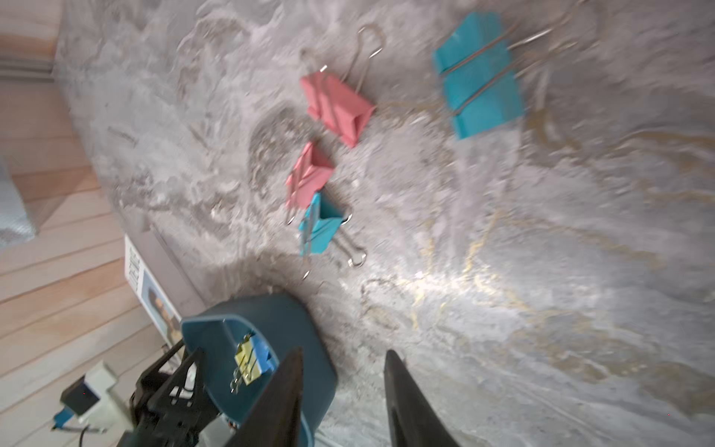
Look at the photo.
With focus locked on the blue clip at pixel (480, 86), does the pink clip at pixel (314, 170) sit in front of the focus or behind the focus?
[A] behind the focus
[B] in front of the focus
A
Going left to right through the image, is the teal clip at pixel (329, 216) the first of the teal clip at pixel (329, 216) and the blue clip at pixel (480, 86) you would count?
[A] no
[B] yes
B
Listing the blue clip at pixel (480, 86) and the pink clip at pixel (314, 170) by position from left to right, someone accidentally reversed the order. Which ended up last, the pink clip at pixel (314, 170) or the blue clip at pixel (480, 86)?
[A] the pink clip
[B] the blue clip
A
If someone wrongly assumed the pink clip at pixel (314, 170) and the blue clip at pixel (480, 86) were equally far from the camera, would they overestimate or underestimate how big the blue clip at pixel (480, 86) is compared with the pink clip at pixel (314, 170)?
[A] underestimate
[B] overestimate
B
